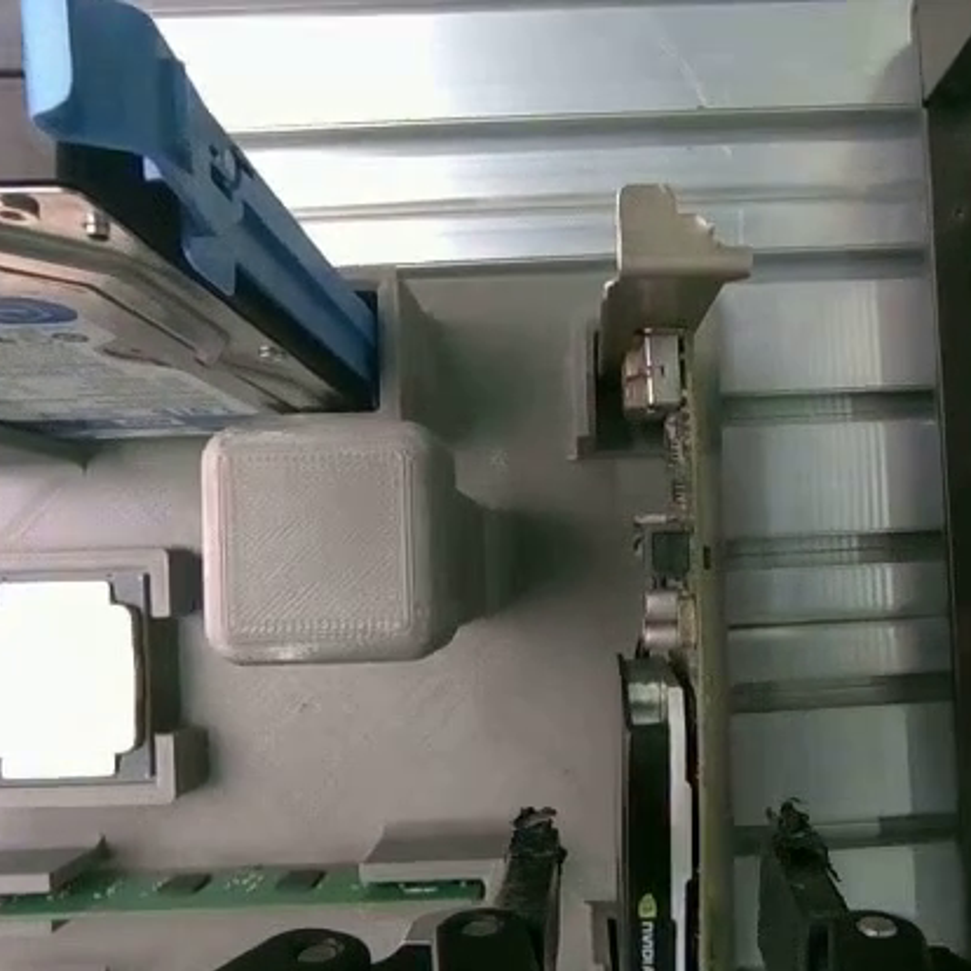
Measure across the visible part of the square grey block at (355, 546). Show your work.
Real size: about 3.0 cm
Opposite edges: (355, 416), (355, 662)
Size in pixels = 662 - 416 = 246 px
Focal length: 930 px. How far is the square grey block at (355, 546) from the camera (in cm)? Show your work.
Depth = focal length * real size / size in pixels = 930 * 3.0 / 246 = 11.3 cm
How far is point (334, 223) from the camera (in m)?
0.258
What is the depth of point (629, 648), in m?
0.254
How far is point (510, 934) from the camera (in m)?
0.103
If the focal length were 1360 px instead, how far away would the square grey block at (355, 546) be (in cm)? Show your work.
Depth = focal length * real size / size in pixels = 1360 * 3.0 / 246 = 16.6 cm
